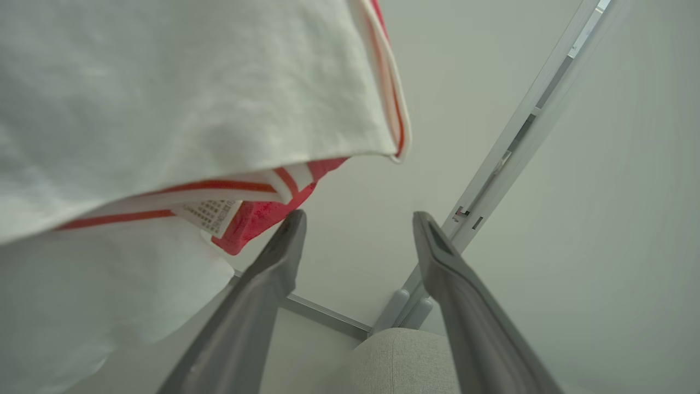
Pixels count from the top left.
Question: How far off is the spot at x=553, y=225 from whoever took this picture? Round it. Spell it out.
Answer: Sixty-three centimetres

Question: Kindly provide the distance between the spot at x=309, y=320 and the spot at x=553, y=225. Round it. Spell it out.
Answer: Seventy-one centimetres

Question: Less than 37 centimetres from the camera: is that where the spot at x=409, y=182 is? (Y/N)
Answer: N

